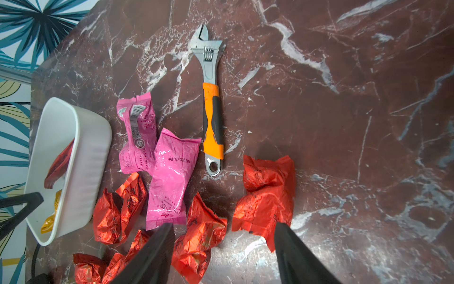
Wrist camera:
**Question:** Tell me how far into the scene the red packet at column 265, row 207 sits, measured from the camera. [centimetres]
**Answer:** 15.7 cm.

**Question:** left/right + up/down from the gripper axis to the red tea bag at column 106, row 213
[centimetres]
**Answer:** Left: 20.2 cm, then down: 14.0 cm.

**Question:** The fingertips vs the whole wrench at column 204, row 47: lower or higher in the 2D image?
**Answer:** Lower.

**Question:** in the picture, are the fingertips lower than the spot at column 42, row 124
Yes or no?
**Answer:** Yes.

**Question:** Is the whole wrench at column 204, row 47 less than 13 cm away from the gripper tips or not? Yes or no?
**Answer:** No.

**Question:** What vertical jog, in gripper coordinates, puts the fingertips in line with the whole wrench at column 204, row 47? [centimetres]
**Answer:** Up: 9.6 cm.

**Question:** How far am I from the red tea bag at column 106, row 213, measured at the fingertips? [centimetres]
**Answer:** 27.7 cm.

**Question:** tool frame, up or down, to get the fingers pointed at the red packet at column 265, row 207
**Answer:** Down.

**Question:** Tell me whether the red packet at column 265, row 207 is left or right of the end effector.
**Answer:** Right.

